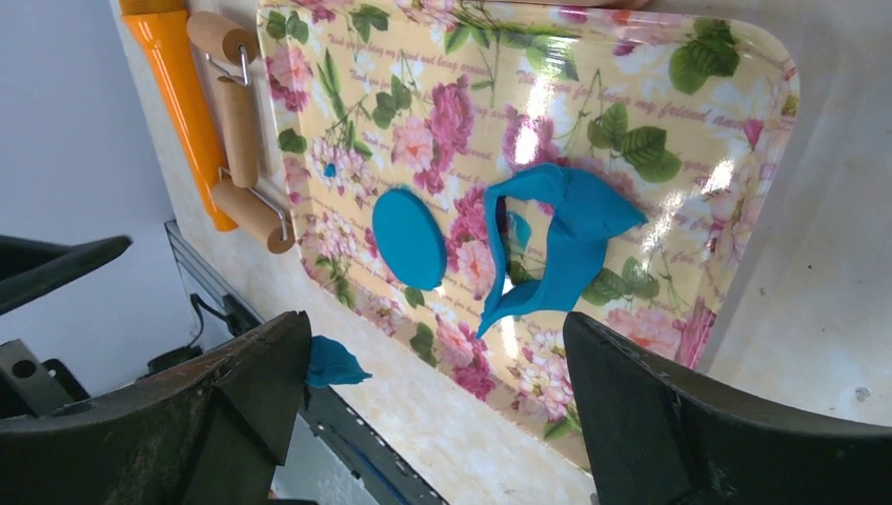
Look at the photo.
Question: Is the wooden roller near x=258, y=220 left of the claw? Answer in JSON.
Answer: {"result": true}

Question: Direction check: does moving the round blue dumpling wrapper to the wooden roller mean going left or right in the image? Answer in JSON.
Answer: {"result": "left"}

